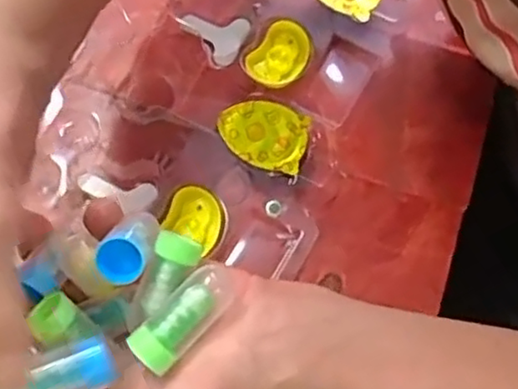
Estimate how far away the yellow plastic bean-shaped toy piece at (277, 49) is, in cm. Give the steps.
Endpoints: (303, 27), (257, 83)
True size ≈ 4.6 cm
Size in the image = sqrt((303 - 257)^2 + (83 - 27)^2) = 72 px
Focal length ≈ 650 px
Distance = focal length * true size / size in the image = 650 * 4.6 / 72 = 41.5 cm
